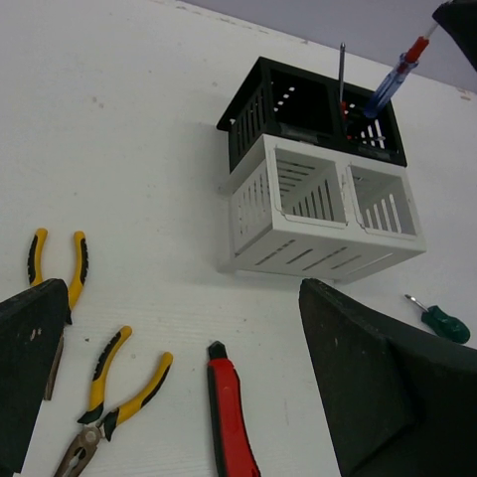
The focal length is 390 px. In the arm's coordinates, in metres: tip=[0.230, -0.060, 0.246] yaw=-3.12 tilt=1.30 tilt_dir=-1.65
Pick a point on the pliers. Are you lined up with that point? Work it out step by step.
Pliers: pixel (82, 447)
Going straight down, the gripper lands at: (105, 357)
Error right in the picture ≈ -0.014 m
Error up in the picture ≈ -0.078 m
Picture right, in the arm's axes = (cos(yaw), sin(yaw)) = (cos(-3.12), sin(-3.12)) = (-1.000, -0.022)
Picture up, in the arm's axes = (-sin(yaw), cos(yaw)) = (0.022, -1.000)
Move = error right · picture right + error up · picture up = -0.014 · (-1.000, -0.022) + (-0.078) · (0.022, -1.000) = (0.012, 0.078) m
Goal = tip + move = (0.230, -0.060) + (0.012, 0.078) = (0.242, 0.018) m
Distance to move = √(0.012² + 0.078²) = 0.079 m
Lined up (within 0.02 m)? 0.079 ≥ 0.02, so no
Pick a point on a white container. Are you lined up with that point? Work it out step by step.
White container: pixel (341, 236)
Going straight down, the gripper lands at: (105, 357)
Error right in the picture ≈ 0.198 m
Error up in the picture ≈ 0.105 m
Picture right, in the arm's axes = (cos(yaw), sin(yaw)) = (cos(-3.12), sin(-3.12)) = (-1.000, -0.022)
Picture up, in the arm's axes = (-sin(yaw), cos(yaw)) = (0.022, -1.000)
Move = error right · picture right + error up · picture up = 0.198 · (-1.000, -0.022) + 0.105 · (0.022, -1.000) = (-0.196, -0.109) m
Goal = tip + move = (0.230, -0.060) + (-0.196, -0.109) = (0.034, -0.169) m
Distance to move = √((-0.196)² + (-0.109)²) = 0.224 m
Lined up (within 0.02 m)? 0.224 ≥ 0.02, so no
